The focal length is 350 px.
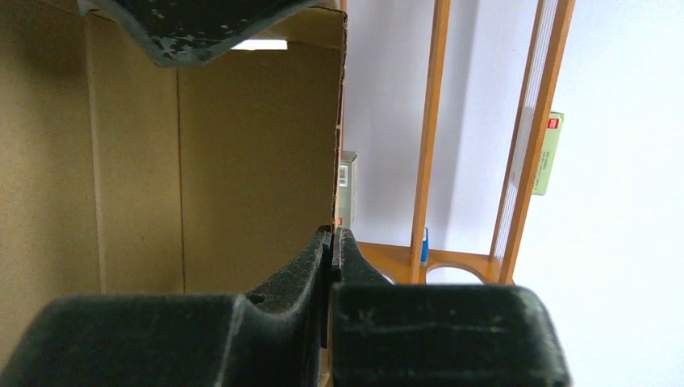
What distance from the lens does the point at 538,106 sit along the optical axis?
43.0 centimetres

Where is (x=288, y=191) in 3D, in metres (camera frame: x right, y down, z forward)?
(-0.032, 0.000, 0.188)

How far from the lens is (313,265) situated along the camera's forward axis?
0.318ft

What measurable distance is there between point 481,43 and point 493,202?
27.0 cm

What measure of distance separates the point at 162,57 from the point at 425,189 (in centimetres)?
38.6

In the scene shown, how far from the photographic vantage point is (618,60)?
0.51m

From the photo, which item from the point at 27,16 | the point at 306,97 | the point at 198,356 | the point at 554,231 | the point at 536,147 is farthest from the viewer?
the point at 554,231

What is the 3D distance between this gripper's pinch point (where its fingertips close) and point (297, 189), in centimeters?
4.8

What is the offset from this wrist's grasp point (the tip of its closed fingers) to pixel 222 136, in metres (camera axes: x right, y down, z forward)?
(-0.062, -0.048, 0.038)

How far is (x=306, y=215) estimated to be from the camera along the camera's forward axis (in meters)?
0.19

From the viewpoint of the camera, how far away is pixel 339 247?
4.52 inches

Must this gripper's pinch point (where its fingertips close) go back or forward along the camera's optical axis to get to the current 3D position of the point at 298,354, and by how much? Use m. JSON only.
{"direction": "back", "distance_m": 0.096}

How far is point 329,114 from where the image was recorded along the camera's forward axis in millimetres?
175

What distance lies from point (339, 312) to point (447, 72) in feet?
1.92

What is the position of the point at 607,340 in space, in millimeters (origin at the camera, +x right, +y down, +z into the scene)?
(507, 291, 677)

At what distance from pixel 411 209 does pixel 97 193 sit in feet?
1.76

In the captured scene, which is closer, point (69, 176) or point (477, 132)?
point (69, 176)

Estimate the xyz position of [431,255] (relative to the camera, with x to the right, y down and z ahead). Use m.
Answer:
(0.144, 0.112, 0.610)

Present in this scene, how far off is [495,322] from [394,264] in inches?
21.42

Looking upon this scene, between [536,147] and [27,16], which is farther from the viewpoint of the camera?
[536,147]

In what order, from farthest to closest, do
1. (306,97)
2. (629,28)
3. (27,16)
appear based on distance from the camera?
(629,28)
(306,97)
(27,16)

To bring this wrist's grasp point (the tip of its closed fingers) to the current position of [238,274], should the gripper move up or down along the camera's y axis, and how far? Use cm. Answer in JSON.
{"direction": "down", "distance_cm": 2.9}

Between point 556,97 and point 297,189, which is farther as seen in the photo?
point 556,97

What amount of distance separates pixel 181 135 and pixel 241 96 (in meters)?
0.04

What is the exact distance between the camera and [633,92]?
0.52 m

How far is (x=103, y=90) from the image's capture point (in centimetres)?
14.3

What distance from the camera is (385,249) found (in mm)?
615
